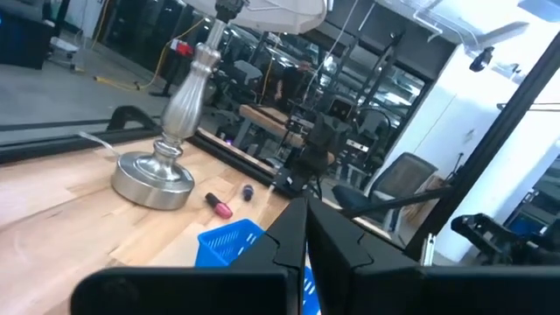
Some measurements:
Camera distance of the spot at (121, 46)? I need it in metres. Tell me briefly.
The depth of the spot at (121, 46) is 4.37m.
Camera distance of the spot at (500, 41)? I need it in metres. Tell me briefly.
The depth of the spot at (500, 41) is 3.46m.
Camera distance of the spot at (445, 36)? I need it in metres. Tell me briefly.
The depth of the spot at (445, 36) is 3.70m.
